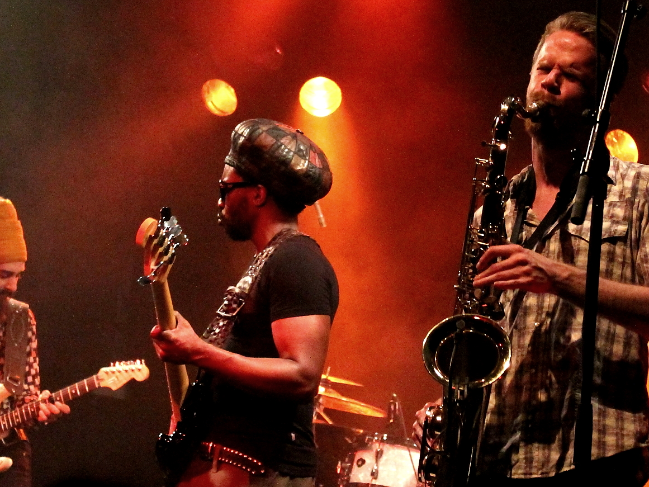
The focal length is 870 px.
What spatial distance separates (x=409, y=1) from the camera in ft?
24.8

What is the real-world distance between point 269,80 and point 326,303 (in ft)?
18.0

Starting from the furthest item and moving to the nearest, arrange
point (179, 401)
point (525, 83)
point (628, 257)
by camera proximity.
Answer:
point (525, 83)
point (179, 401)
point (628, 257)

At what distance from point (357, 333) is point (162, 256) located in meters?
5.26

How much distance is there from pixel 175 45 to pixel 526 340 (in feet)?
20.3

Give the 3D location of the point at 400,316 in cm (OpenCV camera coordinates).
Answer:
(70, 67, 811)

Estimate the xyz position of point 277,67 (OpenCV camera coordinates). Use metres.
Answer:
(-0.43, -1.62, 8.02)

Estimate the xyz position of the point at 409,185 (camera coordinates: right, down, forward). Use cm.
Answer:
(78, -53, 810)

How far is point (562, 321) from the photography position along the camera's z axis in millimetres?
2540

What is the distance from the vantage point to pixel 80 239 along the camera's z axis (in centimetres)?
821

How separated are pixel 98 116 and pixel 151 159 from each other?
2.09 ft

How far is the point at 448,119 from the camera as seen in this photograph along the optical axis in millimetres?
7906

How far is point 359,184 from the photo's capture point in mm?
8217

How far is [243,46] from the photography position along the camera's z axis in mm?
7961

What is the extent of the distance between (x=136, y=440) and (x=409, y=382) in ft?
8.46

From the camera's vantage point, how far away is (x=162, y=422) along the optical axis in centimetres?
821

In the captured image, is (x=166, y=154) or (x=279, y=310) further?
(x=166, y=154)

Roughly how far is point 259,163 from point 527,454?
1.38 meters

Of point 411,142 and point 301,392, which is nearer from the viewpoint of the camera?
point 301,392

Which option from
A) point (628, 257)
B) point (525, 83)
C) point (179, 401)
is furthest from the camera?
point (525, 83)

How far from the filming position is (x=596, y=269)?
2.15m

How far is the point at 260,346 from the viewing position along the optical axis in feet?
9.61

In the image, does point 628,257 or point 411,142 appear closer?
point 628,257
